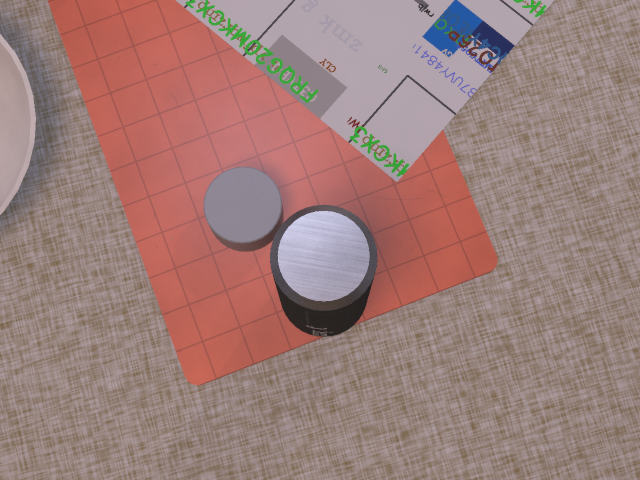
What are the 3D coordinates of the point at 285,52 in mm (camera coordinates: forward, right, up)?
(705, -22, 119)

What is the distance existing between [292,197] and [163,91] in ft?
0.35

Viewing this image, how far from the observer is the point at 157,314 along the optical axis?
2.221 ft

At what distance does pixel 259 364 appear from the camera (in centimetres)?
67.1

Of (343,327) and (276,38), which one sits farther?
(276,38)

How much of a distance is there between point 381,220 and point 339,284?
0.15 meters

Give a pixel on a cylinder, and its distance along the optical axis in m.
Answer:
(243,208), 0.656 m

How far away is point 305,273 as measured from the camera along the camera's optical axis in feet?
1.78

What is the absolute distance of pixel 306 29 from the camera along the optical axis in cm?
70.8

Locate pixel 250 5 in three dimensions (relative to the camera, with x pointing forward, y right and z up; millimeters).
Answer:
(711, -44, 150)

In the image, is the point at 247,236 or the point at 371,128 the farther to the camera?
the point at 371,128

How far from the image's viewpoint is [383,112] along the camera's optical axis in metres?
0.70

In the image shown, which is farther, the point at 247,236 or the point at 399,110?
the point at 399,110

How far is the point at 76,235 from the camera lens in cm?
68.6

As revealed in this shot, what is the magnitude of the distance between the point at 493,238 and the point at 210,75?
0.671 feet

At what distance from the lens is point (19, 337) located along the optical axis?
2.213 feet

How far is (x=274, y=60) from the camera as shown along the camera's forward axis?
70.4 cm

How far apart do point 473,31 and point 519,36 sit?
0.096 feet
